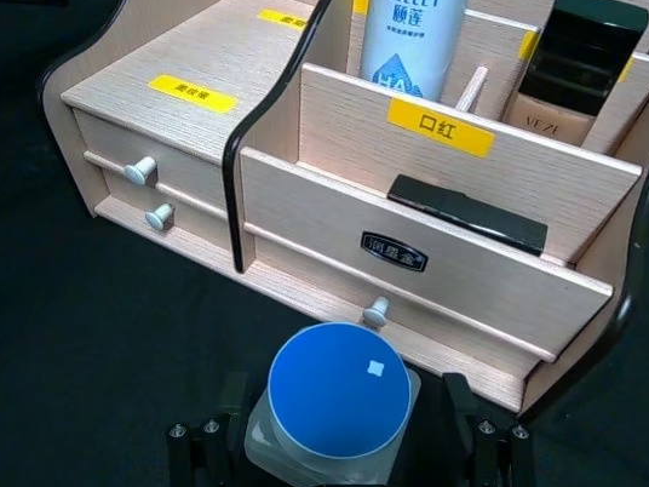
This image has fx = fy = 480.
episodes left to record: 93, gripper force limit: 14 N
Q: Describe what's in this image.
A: A light wood-grain cosmetics organizer with small drawers and yellow Chinese labels holds a few beauty products, with a round blue-topped object in front of it near the gripper.
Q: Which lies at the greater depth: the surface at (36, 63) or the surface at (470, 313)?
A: surface at (36, 63)
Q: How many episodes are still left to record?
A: 93 episodes
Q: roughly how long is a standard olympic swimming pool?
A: 50 metres
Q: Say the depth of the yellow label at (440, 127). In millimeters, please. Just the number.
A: 219
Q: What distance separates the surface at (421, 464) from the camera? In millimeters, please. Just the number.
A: 218
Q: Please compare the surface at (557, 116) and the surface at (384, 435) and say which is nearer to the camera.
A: surface at (384, 435)
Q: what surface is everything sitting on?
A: A dark, near-black surface
